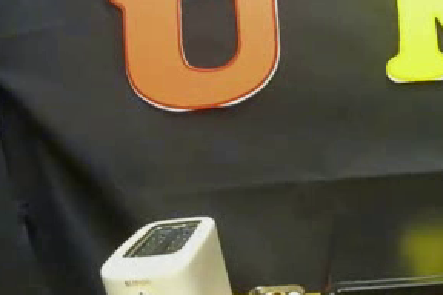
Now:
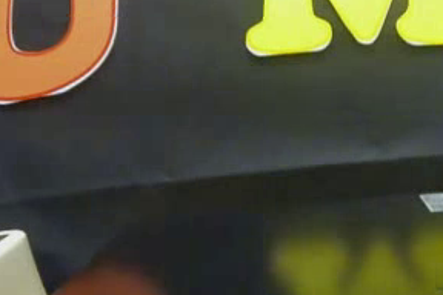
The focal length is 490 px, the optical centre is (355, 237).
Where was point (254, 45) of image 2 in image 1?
[393, 73]
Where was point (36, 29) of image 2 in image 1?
[206, 50]
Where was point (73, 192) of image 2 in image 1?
[241, 187]
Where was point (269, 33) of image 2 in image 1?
[405, 64]
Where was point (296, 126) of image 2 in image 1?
[427, 139]
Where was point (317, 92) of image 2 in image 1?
[440, 112]
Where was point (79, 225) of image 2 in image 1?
[250, 214]
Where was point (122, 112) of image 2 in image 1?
[286, 123]
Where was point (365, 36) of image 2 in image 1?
out of view
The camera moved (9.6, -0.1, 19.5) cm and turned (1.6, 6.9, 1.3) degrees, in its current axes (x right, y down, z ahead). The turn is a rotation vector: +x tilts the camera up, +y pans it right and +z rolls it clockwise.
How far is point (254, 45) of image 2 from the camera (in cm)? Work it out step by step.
In image 1: (393, 73)
Lens distortion: too large to triangulate
Depth by eye: about 59.5 cm
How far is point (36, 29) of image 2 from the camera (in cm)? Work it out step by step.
In image 1: (206, 50)
Lens distortion: too large to triangulate
Depth by eye: about 52.6 cm
